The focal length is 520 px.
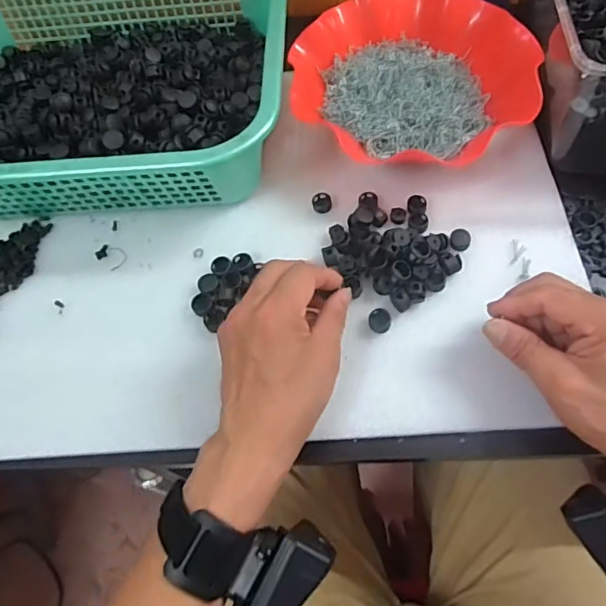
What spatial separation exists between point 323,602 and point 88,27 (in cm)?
62.3

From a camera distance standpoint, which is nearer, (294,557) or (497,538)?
(294,557)

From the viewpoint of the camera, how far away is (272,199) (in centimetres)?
47.4

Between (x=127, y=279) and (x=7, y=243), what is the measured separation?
0.382 ft

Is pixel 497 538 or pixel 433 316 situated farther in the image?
pixel 497 538

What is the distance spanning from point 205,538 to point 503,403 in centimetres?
20.6

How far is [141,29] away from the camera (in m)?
0.561

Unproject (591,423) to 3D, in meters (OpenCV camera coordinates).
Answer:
(0.175, 0.069, 0.322)

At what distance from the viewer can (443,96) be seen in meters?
0.460

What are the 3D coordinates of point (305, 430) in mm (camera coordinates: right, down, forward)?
(4, 74, 349)

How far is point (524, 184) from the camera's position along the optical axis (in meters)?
0.441

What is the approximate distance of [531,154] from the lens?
0.454 m

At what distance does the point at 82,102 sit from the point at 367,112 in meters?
0.261

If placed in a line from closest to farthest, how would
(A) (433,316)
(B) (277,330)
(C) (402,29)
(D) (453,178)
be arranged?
(B) (277,330) < (A) (433,316) < (D) (453,178) < (C) (402,29)

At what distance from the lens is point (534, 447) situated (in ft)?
1.198

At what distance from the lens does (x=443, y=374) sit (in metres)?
0.393

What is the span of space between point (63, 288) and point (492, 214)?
0.369 metres

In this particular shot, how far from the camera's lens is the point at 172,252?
46.7cm

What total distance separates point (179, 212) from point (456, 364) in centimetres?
27.2

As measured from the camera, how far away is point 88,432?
426 mm

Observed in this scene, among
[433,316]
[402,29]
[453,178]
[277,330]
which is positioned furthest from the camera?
[402,29]

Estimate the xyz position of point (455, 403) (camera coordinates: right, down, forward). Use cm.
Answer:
(11.0, 6.6, 38.4)

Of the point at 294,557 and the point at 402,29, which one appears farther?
the point at 402,29
